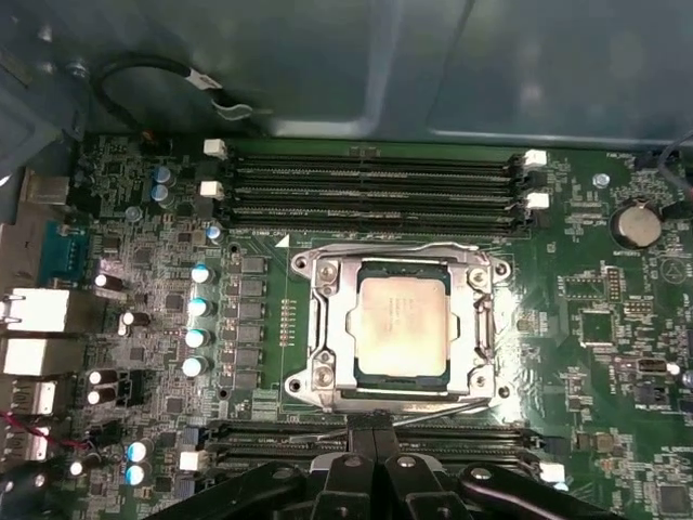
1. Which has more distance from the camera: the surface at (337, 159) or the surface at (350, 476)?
surface at (337, 159)
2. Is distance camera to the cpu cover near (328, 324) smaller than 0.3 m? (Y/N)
Y
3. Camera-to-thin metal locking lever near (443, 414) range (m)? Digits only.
0.189
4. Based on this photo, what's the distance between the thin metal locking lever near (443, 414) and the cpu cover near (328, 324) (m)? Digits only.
0.064
